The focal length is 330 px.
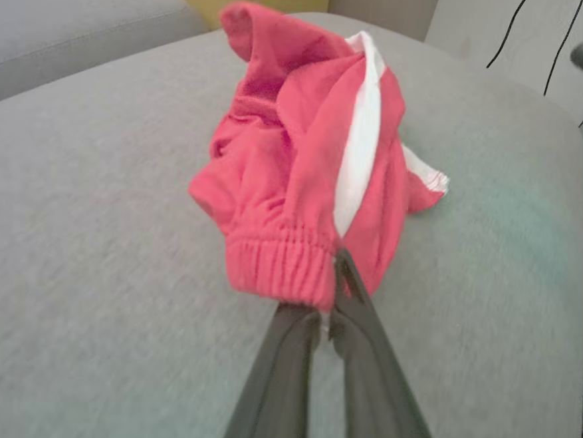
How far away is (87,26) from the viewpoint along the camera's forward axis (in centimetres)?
49.7

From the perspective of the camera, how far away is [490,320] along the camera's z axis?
18.0 cm

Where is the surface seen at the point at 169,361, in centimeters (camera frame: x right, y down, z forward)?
(-5.3, 6.2, 14.3)

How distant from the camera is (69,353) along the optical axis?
14.2 cm

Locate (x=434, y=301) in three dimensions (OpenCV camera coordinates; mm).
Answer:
(84, 48, 181)

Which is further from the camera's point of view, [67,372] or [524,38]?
[524,38]

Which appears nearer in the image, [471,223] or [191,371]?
[191,371]

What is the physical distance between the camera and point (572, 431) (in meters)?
0.143

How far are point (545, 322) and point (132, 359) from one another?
23.4 cm

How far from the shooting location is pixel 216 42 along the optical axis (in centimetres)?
40.1

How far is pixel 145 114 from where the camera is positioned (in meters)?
0.269

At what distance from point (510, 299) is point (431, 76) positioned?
32.8 centimetres

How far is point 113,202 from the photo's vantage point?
0.200 meters

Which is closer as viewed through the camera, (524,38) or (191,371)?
(191,371)

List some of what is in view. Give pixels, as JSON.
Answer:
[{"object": "garment", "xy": [310, 170]}]

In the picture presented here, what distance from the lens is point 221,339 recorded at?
0.152 meters

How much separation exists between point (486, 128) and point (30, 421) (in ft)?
1.361

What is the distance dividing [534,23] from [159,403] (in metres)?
1.079
